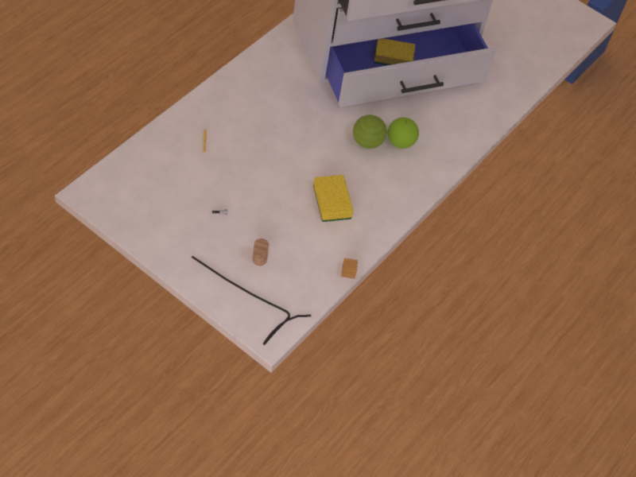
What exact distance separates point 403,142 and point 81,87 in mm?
1683

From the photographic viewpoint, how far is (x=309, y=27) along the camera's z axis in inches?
112.18

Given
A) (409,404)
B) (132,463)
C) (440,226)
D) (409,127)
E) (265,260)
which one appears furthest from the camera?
(440,226)

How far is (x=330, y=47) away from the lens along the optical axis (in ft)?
9.168

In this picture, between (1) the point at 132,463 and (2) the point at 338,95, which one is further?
(1) the point at 132,463

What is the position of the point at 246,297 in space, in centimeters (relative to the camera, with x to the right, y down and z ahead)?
(-15.8, 13.0, 246.8)

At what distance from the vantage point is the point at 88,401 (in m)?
3.303

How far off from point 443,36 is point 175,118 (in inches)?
30.09

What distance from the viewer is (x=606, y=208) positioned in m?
3.941

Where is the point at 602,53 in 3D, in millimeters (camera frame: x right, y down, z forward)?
(1107, -720, 4386)

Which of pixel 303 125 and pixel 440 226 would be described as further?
pixel 440 226

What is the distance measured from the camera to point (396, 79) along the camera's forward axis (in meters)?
2.788

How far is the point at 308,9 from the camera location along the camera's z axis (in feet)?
9.289

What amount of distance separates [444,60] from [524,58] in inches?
12.59

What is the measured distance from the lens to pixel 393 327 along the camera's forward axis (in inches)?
140.25

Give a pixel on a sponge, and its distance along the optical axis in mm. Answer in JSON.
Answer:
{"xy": [393, 52], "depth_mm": 2890}

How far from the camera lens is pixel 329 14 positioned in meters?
2.680

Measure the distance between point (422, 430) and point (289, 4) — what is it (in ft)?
6.021
